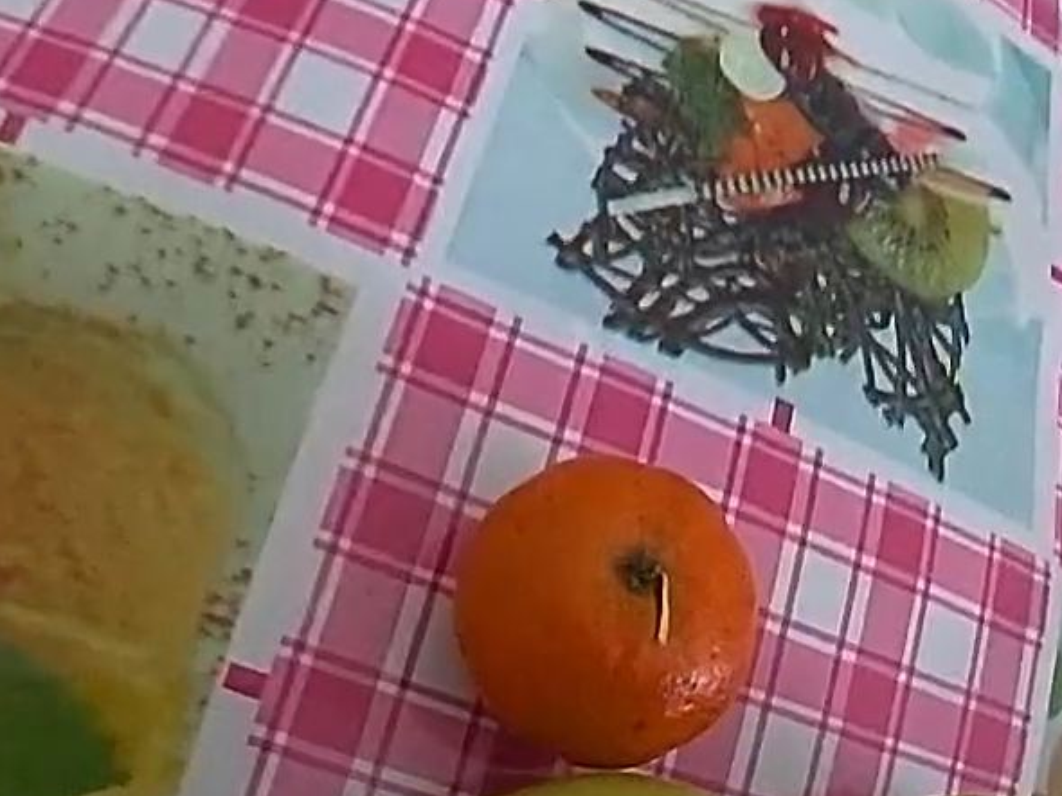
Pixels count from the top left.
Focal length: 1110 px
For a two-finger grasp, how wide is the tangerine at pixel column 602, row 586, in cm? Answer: To grasp the tangerine at pixel column 602, row 586, the gripper must open about 3.5 centimeters.
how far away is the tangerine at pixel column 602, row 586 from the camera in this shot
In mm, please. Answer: From the viewpoint of this photo, the tangerine at pixel column 602, row 586 is 122 millimeters away.
